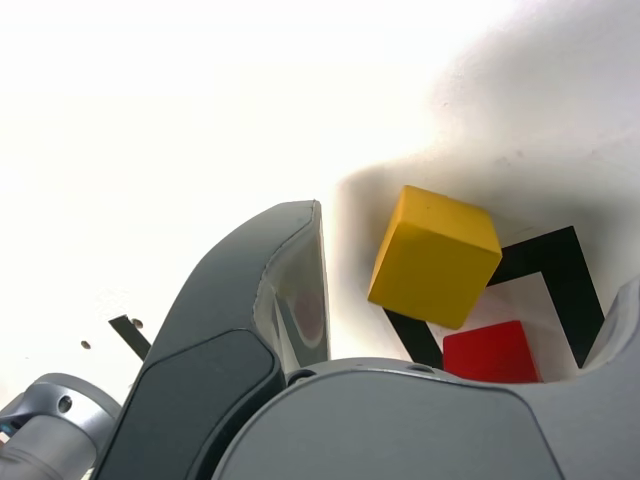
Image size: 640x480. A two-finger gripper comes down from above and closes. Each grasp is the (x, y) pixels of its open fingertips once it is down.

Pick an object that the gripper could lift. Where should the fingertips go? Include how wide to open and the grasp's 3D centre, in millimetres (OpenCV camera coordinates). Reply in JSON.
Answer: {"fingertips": [[357, 230], [489, 288]], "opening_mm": 67, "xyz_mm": [50, 9, 183]}

